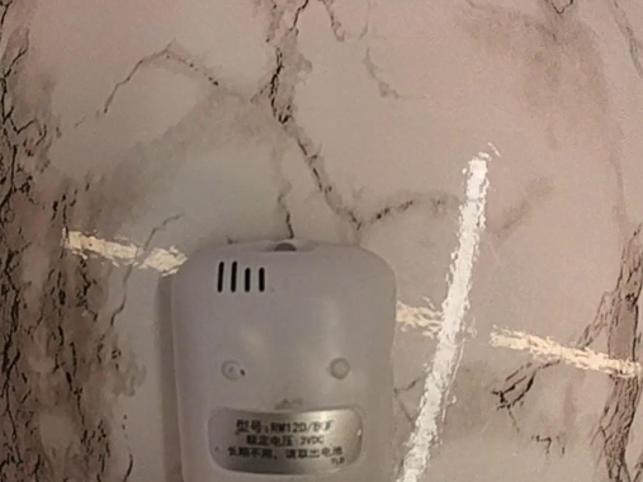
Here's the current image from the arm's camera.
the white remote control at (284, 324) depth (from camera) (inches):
3
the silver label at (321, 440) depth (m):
0.07
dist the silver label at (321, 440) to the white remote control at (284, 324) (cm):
2
